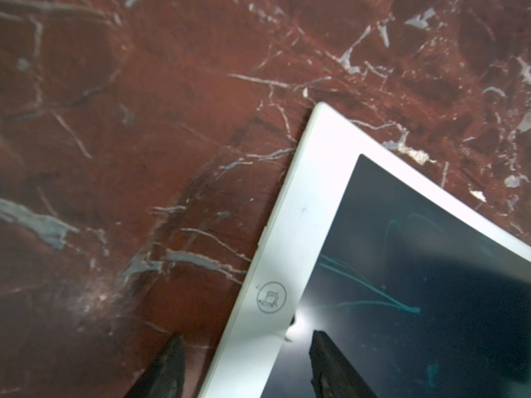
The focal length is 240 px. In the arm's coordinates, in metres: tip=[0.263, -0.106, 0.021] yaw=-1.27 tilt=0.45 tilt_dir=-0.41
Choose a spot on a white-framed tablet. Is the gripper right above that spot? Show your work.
White-framed tablet: at (449, 313)
Where the gripper would land: (243, 330)
Gap right in the picture: about 0.123 m
Gap up in the picture: about -0.012 m, ignoring height (the point only appears above the landing spot because of the viewpoint)
Picture right, in the arm's axes = (cos(yaw), sin(yaw)) = (cos(-1.27), sin(-1.27)) = (0.296, -0.955)
Picture up, in the arm's axes = (-sin(yaw), cos(yaw)) = (0.955, 0.296)
Move = gap right * picture right + gap up * picture up = 0.123 * (0.296, -0.955) + (-0.012) * (0.955, 0.296) = (0.025, -0.121) m
Goal = tip + move = (0.263, -0.106) + (0.025, -0.121) = (0.288, -0.227) m
Distance to move = sqrt(0.025^2 + (-0.121)^2) = 0.124 m
Lined up (within 0.02 m)? 0.124 >= 0.02, so no
